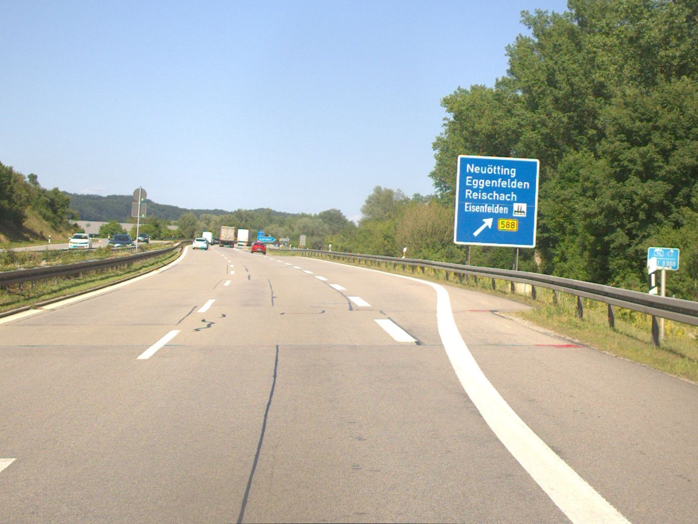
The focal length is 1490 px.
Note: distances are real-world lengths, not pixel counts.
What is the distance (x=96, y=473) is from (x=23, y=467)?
0.62 meters

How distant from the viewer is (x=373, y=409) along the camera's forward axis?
44.3 ft

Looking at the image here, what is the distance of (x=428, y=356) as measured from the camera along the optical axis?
63.5ft

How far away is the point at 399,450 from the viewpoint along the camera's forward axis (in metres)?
11.1

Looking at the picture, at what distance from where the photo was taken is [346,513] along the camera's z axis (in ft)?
27.8

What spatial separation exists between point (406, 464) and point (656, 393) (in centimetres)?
540

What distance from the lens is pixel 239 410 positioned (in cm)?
1341

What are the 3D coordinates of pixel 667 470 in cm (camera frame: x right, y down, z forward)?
(211, 137, 994)

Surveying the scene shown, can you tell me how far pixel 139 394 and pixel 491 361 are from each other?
5.64m

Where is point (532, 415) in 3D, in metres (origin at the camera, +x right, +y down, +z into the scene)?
(1.60, 1.33, 13.08)

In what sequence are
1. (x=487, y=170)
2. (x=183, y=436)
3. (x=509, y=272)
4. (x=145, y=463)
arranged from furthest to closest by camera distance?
(x=487, y=170) > (x=509, y=272) > (x=183, y=436) > (x=145, y=463)

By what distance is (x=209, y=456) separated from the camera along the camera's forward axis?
1058cm

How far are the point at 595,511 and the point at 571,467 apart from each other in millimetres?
1586

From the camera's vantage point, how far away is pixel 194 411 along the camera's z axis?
13.4 meters

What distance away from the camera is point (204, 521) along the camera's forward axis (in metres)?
8.15

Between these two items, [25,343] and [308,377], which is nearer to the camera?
[308,377]

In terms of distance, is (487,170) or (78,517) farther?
(487,170)

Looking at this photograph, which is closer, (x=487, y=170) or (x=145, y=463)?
(x=145, y=463)

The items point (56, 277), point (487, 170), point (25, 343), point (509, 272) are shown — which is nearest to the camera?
point (25, 343)

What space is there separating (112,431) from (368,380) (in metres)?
4.81

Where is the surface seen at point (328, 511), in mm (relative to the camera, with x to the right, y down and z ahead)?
(-115, 1408, 8518)

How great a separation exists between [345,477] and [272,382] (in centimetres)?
647

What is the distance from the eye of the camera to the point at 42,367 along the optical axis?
18.0 metres
